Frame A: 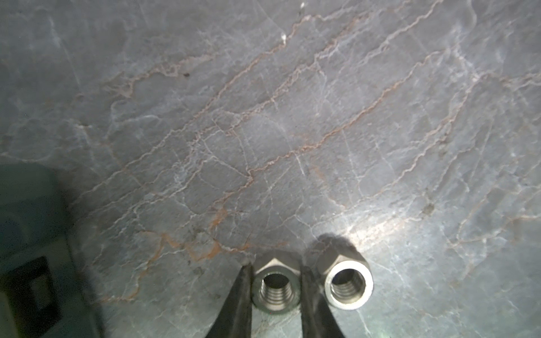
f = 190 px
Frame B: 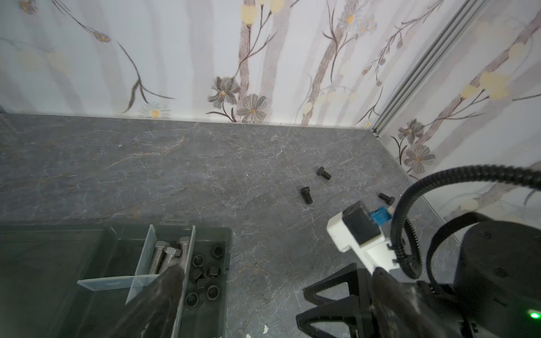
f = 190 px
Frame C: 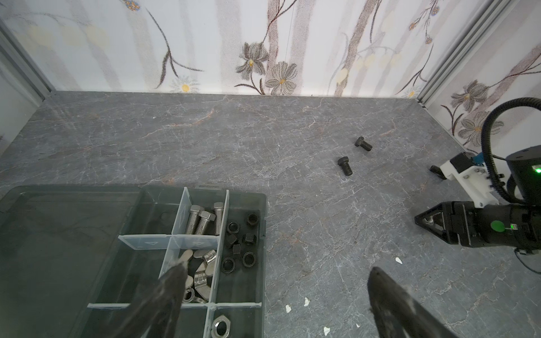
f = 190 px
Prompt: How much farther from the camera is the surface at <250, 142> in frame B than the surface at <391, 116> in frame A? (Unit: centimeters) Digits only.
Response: 47.8

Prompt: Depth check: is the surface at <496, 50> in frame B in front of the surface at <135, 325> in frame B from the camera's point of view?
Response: No.

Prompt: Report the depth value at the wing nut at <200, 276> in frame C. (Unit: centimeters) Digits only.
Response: 26.3

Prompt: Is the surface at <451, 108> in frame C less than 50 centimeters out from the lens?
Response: No.

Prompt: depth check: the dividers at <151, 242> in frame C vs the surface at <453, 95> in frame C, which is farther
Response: surface at <453, 95> in frame C

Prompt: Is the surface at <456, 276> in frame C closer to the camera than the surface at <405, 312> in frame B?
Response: No.

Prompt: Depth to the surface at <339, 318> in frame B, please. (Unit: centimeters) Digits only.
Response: 18.6

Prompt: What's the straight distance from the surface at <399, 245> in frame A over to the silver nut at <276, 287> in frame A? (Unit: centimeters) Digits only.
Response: 6.8

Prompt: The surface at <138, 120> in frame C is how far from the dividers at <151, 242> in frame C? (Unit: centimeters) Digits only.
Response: 29.8

